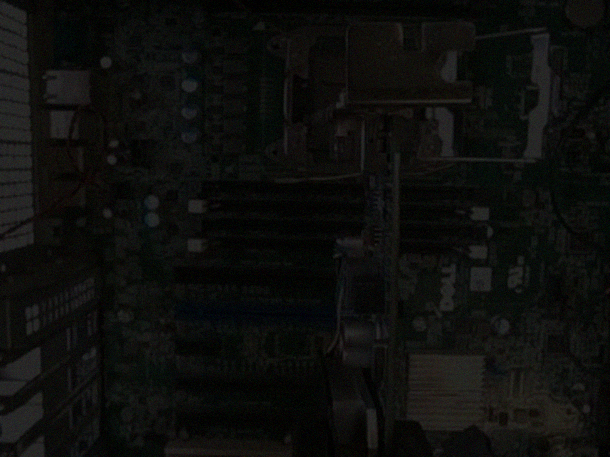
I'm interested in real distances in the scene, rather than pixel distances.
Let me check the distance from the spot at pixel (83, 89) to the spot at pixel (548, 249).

My estimate is 25.6cm.

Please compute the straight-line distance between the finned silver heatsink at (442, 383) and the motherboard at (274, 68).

Roughly 19.4cm in a straight line.

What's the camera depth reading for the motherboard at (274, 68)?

Close to 35.4cm.

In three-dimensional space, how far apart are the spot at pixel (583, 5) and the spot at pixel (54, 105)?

27.3cm or so.

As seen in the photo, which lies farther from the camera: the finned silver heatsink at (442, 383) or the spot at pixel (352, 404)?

The finned silver heatsink at (442, 383) is further away.

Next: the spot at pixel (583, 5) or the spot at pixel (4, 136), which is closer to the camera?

The spot at pixel (4, 136), it seems.

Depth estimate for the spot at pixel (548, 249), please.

The camera is 35.8cm from the spot at pixel (548, 249).

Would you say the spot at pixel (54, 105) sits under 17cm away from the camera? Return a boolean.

False

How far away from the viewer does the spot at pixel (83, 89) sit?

Close to 32.8cm.

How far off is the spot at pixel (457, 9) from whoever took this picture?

Somewhere near 34.5cm.

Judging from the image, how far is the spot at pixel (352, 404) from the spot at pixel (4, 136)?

I get 22.3cm.

